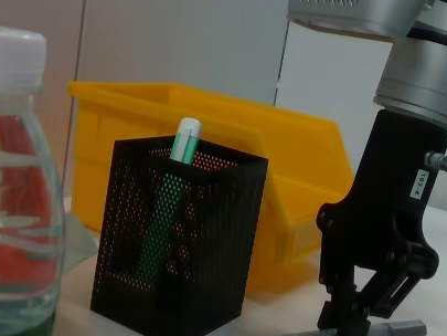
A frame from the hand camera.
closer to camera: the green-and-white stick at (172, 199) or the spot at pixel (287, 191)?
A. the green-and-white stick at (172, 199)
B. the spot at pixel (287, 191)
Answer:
A. the green-and-white stick at (172, 199)
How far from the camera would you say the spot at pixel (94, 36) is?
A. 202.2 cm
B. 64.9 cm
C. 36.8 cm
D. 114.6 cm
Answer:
B. 64.9 cm
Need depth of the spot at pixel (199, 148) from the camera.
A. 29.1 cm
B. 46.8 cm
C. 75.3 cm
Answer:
B. 46.8 cm
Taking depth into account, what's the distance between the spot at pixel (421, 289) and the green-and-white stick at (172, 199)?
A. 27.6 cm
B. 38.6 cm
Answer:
A. 27.6 cm
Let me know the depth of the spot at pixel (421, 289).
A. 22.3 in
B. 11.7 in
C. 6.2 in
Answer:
A. 22.3 in
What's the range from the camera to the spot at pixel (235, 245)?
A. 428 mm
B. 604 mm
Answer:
A. 428 mm
